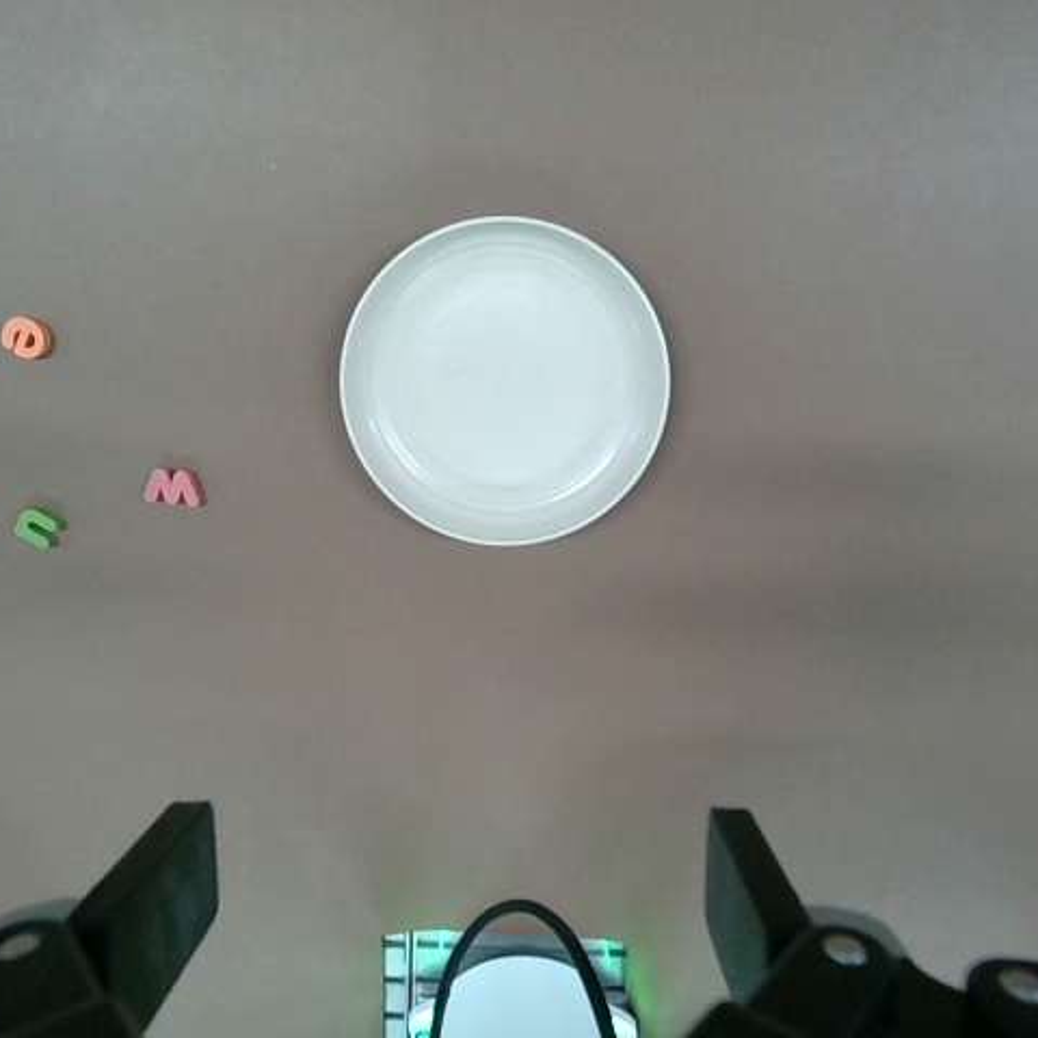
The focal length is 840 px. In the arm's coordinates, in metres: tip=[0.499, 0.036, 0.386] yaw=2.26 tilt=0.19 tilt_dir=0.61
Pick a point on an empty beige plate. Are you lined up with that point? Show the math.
Empty beige plate: pixel (504, 379)
Spot straight below the gripper: (508, 435)
Error right in the image ≈ -0.002 m
Error up in the image ≈ 0.035 m
Image right, in the arm's axes = (cos(yaw), sin(yaw)) = (cos(2.26), sin(2.26)) = (-0.636, 0.772)
Image up, in the arm's axes = (-sin(yaw), cos(yaw)) = (-0.772, -0.636)
Move = error right × image right + error up × image up = -0.002 × (-0.636, 0.772) + 0.035 × (-0.772, -0.636) = (-0.026, -0.024) m
New position = tip + move = (0.499, 0.036) + (-0.026, -0.024) = (0.473, 0.012) m
Length of the move = √((-0.026)² + (-0.024)²) = 0.035 m
Lined up (within 0.02 m)? 0.035 ≥ 0.02, so no
